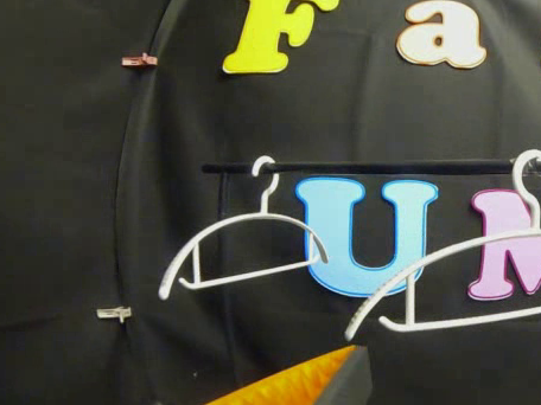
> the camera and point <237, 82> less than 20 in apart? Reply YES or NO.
NO
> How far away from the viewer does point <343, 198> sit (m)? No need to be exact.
Maybe 0.86 m.
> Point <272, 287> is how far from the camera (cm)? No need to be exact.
The depth is 90 cm.
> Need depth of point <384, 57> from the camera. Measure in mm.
915 mm.
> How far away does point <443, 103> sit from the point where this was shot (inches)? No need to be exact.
The depth is 33 in.
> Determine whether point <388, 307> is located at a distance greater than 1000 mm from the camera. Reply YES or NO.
NO
